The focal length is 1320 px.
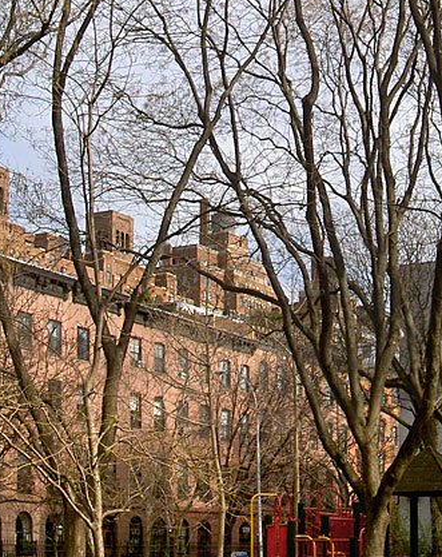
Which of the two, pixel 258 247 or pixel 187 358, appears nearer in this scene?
pixel 258 247

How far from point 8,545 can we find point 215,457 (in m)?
27.3

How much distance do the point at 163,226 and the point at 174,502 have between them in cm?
2097

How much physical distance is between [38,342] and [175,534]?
7116 millimetres

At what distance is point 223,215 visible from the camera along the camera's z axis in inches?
951

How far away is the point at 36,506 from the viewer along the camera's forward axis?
2205 inches

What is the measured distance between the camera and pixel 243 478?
159 ft

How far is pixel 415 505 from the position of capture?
2418cm

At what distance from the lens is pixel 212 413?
132 ft

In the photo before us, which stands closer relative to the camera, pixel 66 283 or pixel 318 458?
pixel 318 458

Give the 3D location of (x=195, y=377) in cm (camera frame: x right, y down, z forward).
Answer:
(-90, 355, 4771)

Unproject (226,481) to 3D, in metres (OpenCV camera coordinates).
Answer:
(0.16, 5.71, 37.35)

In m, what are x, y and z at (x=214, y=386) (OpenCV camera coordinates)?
(-0.24, 4.10, 50.31)

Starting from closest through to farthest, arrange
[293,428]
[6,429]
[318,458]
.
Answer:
1. [6,429]
2. [293,428]
3. [318,458]

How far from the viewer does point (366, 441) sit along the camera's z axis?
1972 cm

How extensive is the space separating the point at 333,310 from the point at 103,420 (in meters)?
5.31

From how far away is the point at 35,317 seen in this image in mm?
44107

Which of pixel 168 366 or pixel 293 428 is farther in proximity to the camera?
pixel 168 366

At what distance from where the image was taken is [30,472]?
36906 millimetres

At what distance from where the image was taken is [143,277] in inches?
830

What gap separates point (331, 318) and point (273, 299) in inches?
39.2

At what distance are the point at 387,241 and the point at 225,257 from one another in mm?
9390

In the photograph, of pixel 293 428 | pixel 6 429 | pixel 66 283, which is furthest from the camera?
pixel 66 283
